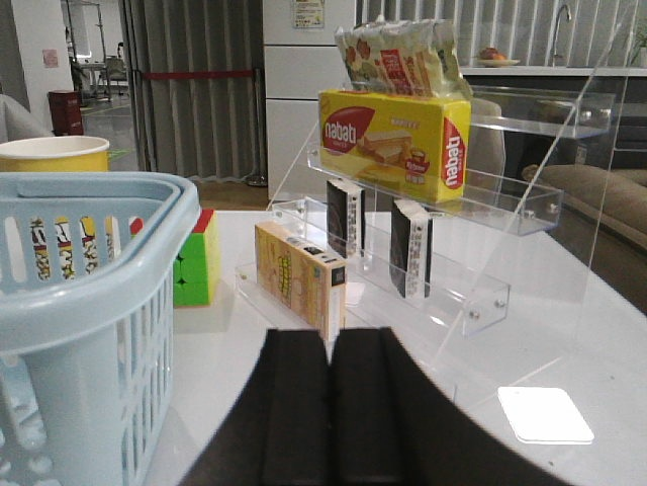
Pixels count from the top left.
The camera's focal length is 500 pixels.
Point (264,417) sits 3.2 in from the camera.
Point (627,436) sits 15.3 in from the camera.
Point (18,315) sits 7.7 in from the camera.
